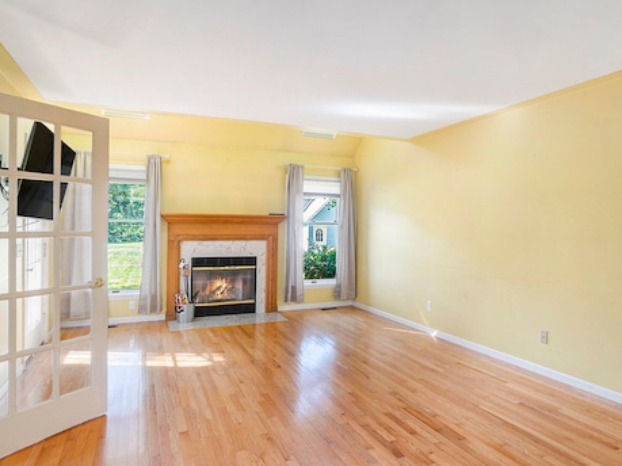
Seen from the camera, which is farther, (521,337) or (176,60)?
(521,337)

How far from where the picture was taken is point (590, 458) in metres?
2.21

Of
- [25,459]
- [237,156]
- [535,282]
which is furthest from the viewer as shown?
[237,156]

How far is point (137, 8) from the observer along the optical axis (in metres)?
2.14

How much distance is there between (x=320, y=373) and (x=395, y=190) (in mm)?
3059

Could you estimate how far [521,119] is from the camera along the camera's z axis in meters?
3.70

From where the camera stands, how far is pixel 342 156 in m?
6.49

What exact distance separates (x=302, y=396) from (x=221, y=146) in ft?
13.1

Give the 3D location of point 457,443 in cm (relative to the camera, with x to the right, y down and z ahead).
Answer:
(92, 133, 237)

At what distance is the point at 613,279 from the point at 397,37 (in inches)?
100

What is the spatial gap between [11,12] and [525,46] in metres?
3.08

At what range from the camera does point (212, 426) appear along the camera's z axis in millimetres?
2588

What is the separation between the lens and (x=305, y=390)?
124 inches

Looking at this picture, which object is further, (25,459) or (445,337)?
(445,337)

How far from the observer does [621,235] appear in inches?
115

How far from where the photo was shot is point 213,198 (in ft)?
18.9

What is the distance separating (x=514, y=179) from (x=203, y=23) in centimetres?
315

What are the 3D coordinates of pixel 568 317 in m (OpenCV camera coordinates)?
(2.27, 0.75, 3.29)

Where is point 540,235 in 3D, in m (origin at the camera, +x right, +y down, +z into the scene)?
(2.17, 0.02, 3.53)

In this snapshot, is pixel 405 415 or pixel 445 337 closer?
pixel 405 415

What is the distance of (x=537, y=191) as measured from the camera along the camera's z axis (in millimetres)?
3560

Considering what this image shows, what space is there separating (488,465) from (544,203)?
240 centimetres

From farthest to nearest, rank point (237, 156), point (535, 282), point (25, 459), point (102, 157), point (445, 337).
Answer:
point (237, 156), point (445, 337), point (535, 282), point (102, 157), point (25, 459)
